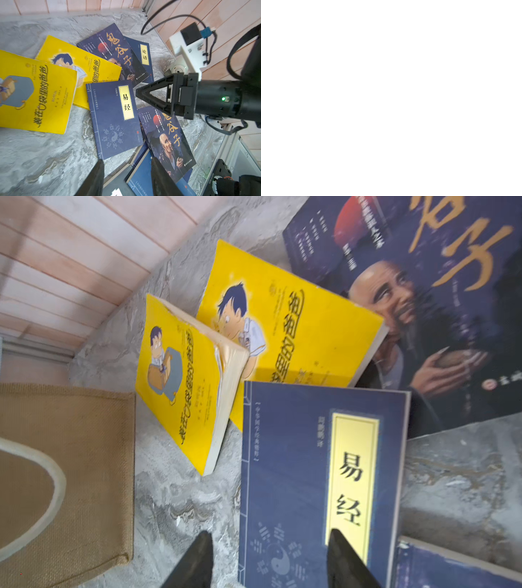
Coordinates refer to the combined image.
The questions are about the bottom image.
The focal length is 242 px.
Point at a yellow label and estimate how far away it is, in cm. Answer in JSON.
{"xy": [352, 485], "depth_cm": 16.4}
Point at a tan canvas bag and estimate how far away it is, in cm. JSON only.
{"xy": [33, 473], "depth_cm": 30.0}
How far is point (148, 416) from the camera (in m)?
0.390
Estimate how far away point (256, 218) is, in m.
0.280
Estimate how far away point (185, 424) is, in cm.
29.8
